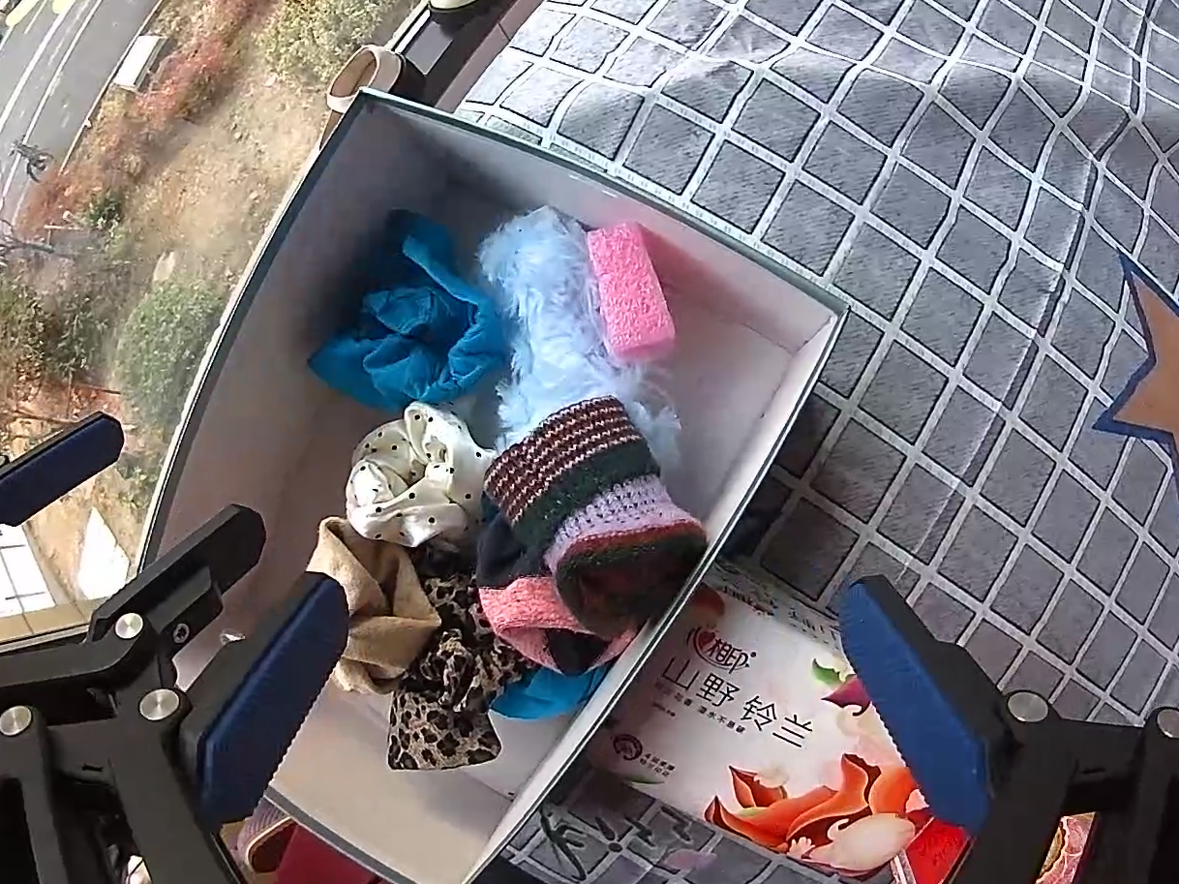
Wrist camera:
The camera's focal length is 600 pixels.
1. Work out how far the sponge at x=631, y=306 is from the camera's viewpoint. I need it in metres. Answer in a sentence.
The sponge at x=631, y=306 has a depth from the camera of 0.206 m.
2. Test: the sponge at x=631, y=306 width greater than 0.01 m? (yes/no)
Yes
3. distance camera the pink carton at x=749, y=725
I need it in metres. Answer in a sentence.
Relative to the camera, the pink carton at x=749, y=725 sits at a depth of 0.193 m.
4. Along its longest axis, how long is the sponge at x=631, y=306 (metres)? Answer in a sentence.
Along its longest axis, the sponge at x=631, y=306 measures 0.049 m.
5. how far is the sponge at x=631, y=306 from the pink carton at x=749, y=725 in real life
I need it in metres. Answer in a sentence.
A straight line from the pink carton at x=749, y=725 to the sponge at x=631, y=306 would be 0.160 m long.
